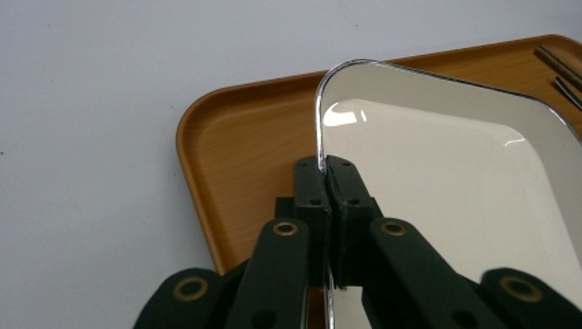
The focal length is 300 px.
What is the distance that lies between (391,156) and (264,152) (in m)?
0.072

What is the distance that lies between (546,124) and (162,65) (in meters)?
0.242

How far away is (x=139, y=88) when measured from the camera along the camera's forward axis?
0.161 metres

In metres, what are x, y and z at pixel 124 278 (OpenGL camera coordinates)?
(-0.063, -0.044, -0.111)

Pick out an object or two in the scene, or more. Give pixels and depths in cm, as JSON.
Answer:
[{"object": "plate", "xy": [439, 178], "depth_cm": 16.7}]

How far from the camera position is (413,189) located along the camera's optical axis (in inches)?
6.30

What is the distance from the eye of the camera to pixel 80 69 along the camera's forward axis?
0.160 m

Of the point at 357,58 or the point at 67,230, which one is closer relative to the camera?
the point at 67,230

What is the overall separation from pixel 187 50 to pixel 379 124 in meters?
0.127

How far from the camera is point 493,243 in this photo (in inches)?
5.88

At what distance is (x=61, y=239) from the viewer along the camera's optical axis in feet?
0.375

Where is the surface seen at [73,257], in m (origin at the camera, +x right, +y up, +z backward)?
(-0.082, -0.035, -0.112)

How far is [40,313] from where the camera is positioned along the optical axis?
101 millimetres

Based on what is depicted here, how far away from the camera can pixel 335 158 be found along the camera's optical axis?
116 mm

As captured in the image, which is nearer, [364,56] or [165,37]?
[165,37]

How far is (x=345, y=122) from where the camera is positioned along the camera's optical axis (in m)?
0.170

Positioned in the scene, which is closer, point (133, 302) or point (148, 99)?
point (133, 302)

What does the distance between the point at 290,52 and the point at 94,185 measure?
0.144 meters
